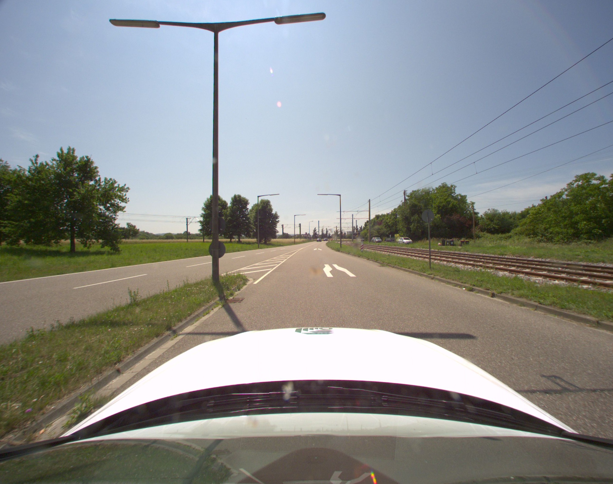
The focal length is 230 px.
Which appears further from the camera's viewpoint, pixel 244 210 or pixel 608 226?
pixel 244 210

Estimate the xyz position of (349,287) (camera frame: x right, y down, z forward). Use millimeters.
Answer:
(1264, 1509, 7460)

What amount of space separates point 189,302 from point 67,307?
320 cm

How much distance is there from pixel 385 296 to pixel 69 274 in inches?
536

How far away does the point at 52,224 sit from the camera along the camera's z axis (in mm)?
21018

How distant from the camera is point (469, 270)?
9.38 metres

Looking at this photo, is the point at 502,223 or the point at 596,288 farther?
the point at 502,223

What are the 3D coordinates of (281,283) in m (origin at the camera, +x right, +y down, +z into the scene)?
(-1.07, 1.54, 8.24)

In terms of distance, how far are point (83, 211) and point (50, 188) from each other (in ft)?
18.3

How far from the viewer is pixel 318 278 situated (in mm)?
9556

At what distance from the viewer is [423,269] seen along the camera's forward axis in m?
10.2

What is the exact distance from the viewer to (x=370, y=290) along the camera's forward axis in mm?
6932

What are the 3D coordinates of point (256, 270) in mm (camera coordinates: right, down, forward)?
(-2923, 1543, 12217)

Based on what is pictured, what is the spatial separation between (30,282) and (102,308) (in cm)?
607

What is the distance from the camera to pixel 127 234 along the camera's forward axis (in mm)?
60070

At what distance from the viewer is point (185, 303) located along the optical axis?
5190mm

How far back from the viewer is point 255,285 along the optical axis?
812 cm

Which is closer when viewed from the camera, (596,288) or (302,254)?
(596,288)

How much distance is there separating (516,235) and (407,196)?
21456 mm

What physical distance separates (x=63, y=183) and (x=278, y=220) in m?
37.2

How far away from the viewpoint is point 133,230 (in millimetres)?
60570

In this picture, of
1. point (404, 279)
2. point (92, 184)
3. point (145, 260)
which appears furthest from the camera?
point (92, 184)

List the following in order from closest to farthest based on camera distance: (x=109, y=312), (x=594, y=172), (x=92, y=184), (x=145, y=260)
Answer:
1. (x=109, y=312)
2. (x=145, y=260)
3. (x=92, y=184)
4. (x=594, y=172)
